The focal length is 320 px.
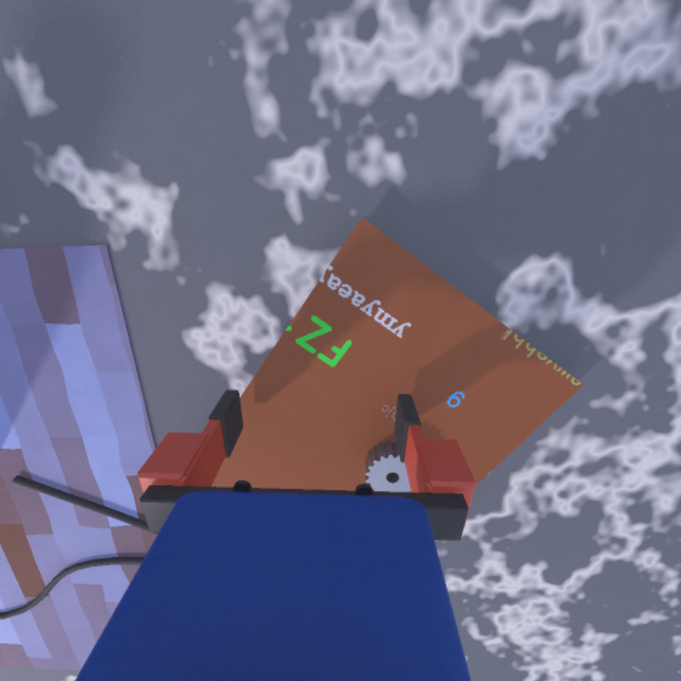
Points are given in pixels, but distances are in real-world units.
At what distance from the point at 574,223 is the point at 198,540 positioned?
0.169 metres

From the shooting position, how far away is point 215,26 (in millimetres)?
117

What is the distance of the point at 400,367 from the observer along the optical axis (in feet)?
0.467

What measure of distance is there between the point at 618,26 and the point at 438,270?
0.100 metres

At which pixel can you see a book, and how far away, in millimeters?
[380,355], 141 millimeters

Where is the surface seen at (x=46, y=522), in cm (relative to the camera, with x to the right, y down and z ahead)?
(-17.9, 11.1, 19.4)

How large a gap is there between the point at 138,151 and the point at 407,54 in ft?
0.369

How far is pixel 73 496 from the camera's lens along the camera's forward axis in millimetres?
184

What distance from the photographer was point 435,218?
0.436 ft

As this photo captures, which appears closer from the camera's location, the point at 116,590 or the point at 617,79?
the point at 617,79

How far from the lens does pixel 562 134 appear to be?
0.399ft

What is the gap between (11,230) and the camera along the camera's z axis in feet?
0.471

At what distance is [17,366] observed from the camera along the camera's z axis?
0.534ft

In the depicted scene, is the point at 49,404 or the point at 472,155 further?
the point at 49,404

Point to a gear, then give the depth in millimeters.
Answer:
(386, 463), 145 millimeters

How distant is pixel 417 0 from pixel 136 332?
177 millimetres

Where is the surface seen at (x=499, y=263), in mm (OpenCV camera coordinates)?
(68, -33, 137)

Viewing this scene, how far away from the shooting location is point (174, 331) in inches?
6.06

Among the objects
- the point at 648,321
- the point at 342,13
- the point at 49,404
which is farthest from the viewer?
the point at 49,404
